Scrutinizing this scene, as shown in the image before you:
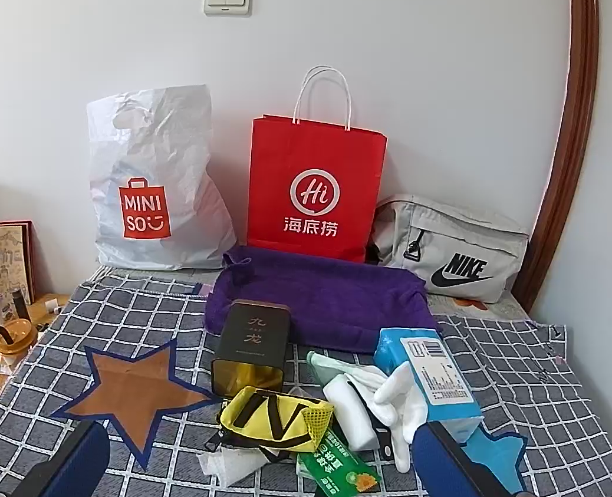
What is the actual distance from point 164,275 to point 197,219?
123 millimetres

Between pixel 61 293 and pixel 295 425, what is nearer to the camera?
pixel 295 425

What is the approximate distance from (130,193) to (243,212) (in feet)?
0.908

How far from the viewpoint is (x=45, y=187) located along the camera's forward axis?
0.690 meters

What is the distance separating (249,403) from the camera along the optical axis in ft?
1.135

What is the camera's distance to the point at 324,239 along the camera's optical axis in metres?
0.671

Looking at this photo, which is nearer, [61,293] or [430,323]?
[430,323]

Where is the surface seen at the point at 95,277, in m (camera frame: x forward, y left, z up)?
(0.575, 0.377, -0.040)

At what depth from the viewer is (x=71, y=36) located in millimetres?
564

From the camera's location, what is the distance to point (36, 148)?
0.649 m

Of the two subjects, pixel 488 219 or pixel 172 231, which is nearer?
pixel 172 231

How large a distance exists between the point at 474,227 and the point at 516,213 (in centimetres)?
23.7

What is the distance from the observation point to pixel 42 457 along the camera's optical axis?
0.808 ft

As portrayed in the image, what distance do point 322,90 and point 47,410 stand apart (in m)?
0.698

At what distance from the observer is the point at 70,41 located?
56.9 cm

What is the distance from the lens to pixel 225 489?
277 millimetres

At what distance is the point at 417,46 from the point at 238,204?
0.516 meters

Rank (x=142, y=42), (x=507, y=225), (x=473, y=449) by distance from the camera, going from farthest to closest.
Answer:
(x=507, y=225) → (x=142, y=42) → (x=473, y=449)

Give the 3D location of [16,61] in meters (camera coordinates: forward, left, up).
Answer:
(0.557, 0.625, 0.486)

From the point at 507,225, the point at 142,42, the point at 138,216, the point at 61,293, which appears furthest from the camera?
the point at 61,293

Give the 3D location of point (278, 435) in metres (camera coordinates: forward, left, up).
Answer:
(0.305, 0.023, -0.173)

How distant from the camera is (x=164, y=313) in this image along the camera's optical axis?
50.7 cm

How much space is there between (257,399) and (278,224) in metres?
0.367
